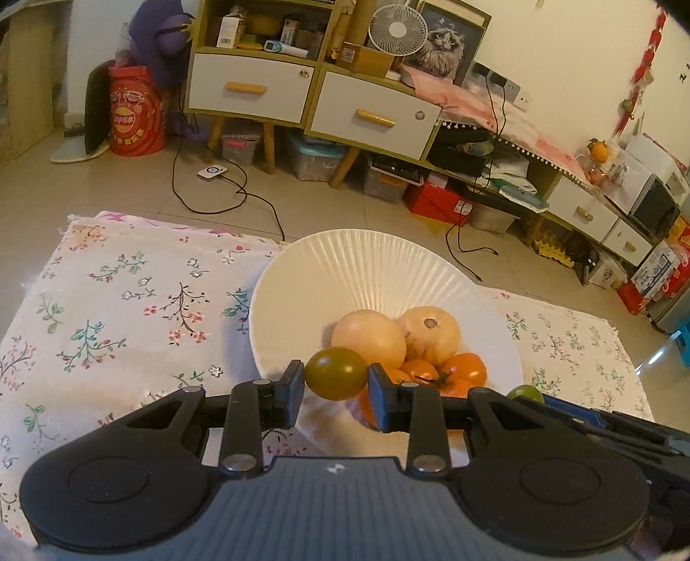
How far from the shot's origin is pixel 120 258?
0.23m

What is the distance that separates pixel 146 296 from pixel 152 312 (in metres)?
0.02

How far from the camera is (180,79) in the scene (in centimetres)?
79.2

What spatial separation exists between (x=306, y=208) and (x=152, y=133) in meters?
0.64

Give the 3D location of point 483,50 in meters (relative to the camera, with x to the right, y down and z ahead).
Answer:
(0.549, -0.905, 0.833)

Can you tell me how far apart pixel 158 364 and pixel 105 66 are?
3.754 feet

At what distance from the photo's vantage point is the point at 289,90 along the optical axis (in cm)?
77.3

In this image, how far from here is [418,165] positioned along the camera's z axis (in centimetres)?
99.6

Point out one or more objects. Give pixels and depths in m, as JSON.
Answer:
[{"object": "white ribbed plate", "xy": [371, 263], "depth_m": 0.272}, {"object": "olive-green round fruit", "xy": [336, 373], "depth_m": 0.161}, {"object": "tablecloth", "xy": [129, 311], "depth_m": 0.200}]

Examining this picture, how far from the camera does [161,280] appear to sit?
0.748 feet

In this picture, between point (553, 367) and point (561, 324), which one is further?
point (561, 324)

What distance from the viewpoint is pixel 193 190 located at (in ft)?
2.78

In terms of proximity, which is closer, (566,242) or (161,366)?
(161,366)

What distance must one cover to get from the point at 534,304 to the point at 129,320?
434 mm

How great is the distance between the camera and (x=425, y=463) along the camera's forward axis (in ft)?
0.20

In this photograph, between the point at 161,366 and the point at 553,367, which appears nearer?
the point at 161,366

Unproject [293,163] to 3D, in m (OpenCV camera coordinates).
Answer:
(-0.142, -0.447, 1.018)

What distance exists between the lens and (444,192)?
1018mm
